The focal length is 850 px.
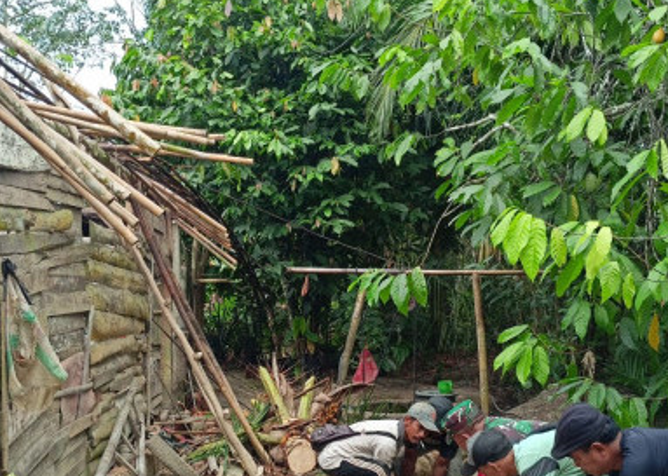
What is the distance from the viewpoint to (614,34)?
14.7 feet

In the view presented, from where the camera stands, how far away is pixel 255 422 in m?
9.16

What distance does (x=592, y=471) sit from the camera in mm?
3800

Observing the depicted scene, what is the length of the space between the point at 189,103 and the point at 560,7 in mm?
7077

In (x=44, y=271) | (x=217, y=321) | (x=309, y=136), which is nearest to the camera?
(x=44, y=271)

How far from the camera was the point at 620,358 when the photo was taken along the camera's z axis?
17.5ft

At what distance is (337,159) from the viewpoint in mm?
10454

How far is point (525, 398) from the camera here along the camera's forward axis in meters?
11.7

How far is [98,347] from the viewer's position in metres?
7.22

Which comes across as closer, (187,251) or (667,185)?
(667,185)

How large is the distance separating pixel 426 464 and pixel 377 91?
4.23 m

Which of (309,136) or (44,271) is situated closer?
(44,271)

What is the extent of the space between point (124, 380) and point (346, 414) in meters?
2.73

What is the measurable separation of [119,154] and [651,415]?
4.74 m

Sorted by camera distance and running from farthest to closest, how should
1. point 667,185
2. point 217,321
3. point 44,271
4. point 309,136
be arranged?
point 217,321, point 309,136, point 44,271, point 667,185

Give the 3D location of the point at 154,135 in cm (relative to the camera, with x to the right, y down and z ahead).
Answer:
(-112, -64, 546)

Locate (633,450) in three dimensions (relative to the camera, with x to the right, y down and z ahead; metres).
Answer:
(1.34, 0.95, 3.71)

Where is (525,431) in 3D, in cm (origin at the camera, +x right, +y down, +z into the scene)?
(114, 115, 499)

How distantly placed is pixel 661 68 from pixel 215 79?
7.91 meters

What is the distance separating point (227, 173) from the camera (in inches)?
444

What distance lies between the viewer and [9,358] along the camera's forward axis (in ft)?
16.9

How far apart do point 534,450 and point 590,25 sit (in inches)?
91.1

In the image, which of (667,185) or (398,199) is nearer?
(667,185)
